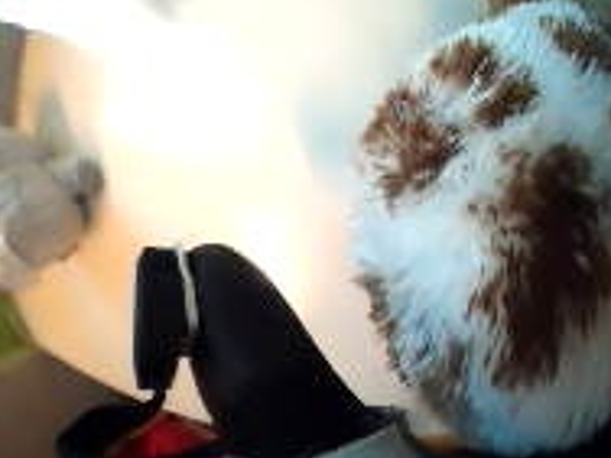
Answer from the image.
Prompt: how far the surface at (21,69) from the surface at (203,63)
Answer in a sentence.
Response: From the surface at (21,69) to the surface at (203,63) it is 11.2 inches.

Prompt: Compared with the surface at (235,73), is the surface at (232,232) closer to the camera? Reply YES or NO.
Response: NO.

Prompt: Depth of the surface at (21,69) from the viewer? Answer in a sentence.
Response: The camera sees the surface at (21,69) at a depth of 4.6 inches.

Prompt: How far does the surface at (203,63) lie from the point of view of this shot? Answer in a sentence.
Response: In this image, the depth of the surface at (203,63) is roughly 3.5 inches.

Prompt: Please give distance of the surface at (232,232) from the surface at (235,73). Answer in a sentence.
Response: The straight-line distance between the surface at (232,232) and the surface at (235,73) is 2.8 inches.

